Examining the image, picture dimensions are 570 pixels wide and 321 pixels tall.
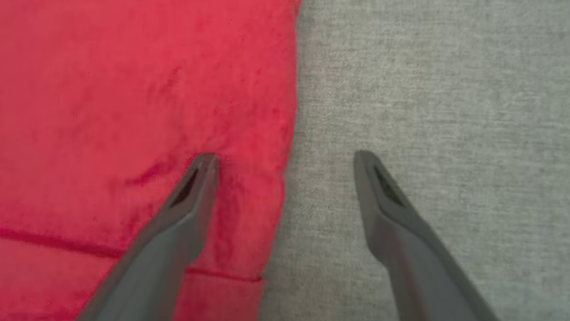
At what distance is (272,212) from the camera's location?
0.355 ft

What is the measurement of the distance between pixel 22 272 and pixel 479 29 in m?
0.172

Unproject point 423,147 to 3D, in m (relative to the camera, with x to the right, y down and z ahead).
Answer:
(0.045, -0.005, 0.111)

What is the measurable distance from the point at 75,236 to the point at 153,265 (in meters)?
0.054

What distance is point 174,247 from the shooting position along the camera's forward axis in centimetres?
7.6

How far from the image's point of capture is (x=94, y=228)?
0.106 meters

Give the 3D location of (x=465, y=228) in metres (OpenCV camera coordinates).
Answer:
(0.055, 0.020, 0.107)

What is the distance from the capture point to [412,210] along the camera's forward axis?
0.280ft

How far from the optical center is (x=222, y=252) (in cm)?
10.6

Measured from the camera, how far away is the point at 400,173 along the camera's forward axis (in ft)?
0.363

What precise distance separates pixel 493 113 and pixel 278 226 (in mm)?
79

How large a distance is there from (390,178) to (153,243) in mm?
63

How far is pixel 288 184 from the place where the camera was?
0.115 meters

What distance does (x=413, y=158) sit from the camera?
11.1cm

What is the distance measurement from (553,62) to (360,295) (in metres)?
0.099

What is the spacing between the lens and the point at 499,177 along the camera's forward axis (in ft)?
0.353

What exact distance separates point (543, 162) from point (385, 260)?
6.4 cm

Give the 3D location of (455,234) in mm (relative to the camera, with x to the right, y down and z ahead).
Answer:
(52, 22, 107)
